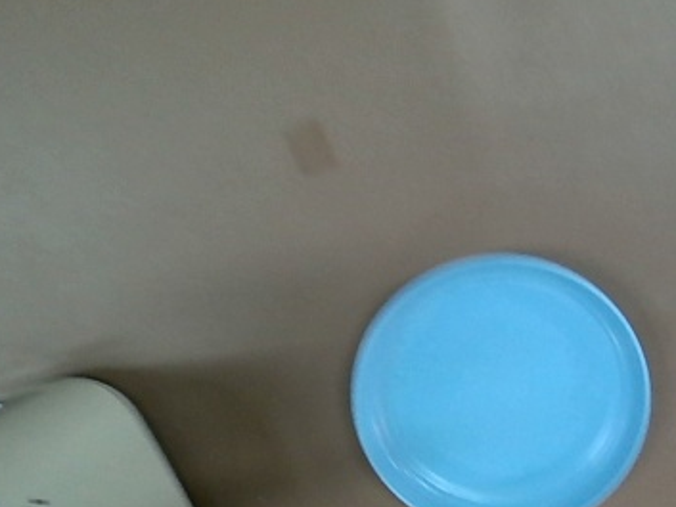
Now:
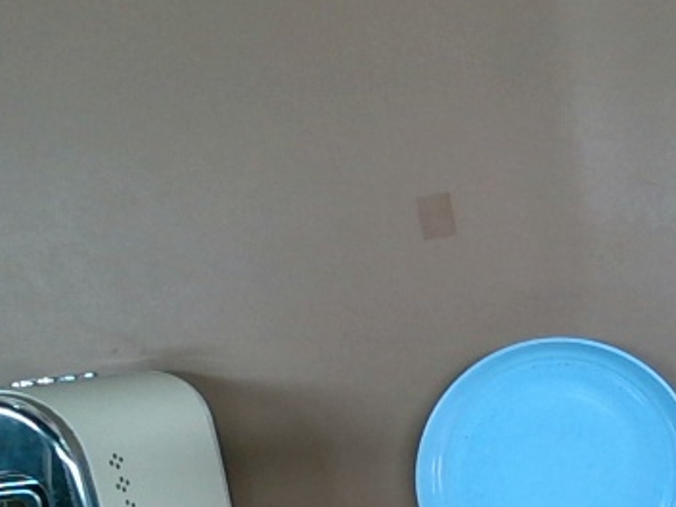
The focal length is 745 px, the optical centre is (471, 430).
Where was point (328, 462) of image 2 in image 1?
[269, 428]
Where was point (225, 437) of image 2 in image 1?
[160, 427]
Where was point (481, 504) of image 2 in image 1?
[431, 439]
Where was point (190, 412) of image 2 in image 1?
[111, 419]
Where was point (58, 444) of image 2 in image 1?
out of view
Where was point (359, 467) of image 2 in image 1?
[301, 427]
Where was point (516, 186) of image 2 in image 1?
[390, 97]
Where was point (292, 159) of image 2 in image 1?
[138, 118]
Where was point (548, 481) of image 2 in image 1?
[493, 403]
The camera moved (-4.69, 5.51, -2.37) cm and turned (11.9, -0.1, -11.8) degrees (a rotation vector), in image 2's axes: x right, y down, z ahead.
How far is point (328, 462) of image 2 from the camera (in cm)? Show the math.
Same point in image 1: (269, 428)
Lens distortion: small
Without the rotation = (269, 428) rotated by (-11.9, 0.1, 11.8) degrees = (256, 541)
Disparity in y = 541 − 462 = 79 px
Pixels from centre = 541 − 430 = 111 px
Depth = (focal length × move down − pixels from centre × move ahead) ÷ disparity = (745 × 5.51 − 111 × (-2.37)) ÷ 79 = (4104.95 − (-263.07)) ÷ 79 = 4368.02 ÷ 79 = 55.3 cm
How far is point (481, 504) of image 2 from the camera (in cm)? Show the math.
Same point in image 1: (431, 439)
Lens distortion: small
Without the rotation = (431, 439) rotated by (-11.9, 0.1, 11.8) degrees = (414, 587)
Disparity in y = 587 − 504 = 83 px
Pixels from centre = 587 − 430 = 157 px
Depth = (focal length × move down − pixels from centre × move ahead) ÷ disparity = (745 × 5.51 − 157 × (-2.37)) ÷ 83 = (4104.95 − (-372.09)) ÷ 83 = 4477.04 ÷ 83 = 53.9 cm
